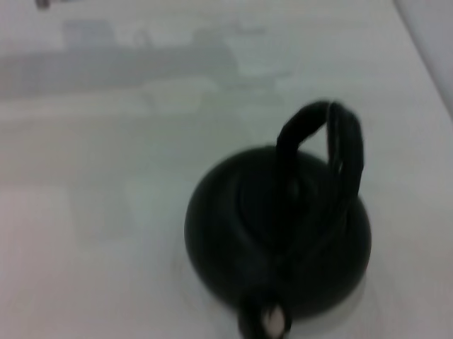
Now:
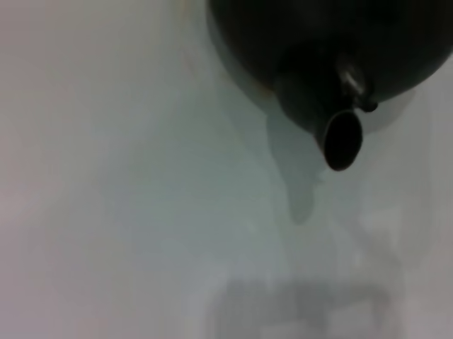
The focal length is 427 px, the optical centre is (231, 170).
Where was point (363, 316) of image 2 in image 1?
out of view
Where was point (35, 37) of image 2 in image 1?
[85, 297]
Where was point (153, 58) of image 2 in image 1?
[163, 296]
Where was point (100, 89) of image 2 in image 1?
[128, 326]
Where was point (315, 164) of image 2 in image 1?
out of view
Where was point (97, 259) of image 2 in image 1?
out of view
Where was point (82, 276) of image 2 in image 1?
out of view
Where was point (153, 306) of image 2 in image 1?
out of view
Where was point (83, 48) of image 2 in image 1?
[116, 298]
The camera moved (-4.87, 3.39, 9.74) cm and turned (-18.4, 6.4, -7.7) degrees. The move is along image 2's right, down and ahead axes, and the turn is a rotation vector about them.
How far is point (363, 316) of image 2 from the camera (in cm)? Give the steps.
Same point in image 1: out of view, so can't triangulate
Depth by eye ≈ 21.5 cm
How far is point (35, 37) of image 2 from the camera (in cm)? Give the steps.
Same point in image 1: (85, 297)
Lens distortion: small
Without the rotation = (85, 297) rotated by (18.4, -6.4, 7.7) degrees = (29, 135)
Parallax in y = 135 - 37 = 98 px
Pixels from centre = 135 - 170 = -35 px
Depth = (focal length · move down - pixels from centre · move ahead) / parallax = (427 · 3.39 - (-35) · 9.74) / 98 = (1447.53 - (-340.9)) / 98 = 1788.43 / 98 = 18.2 cm
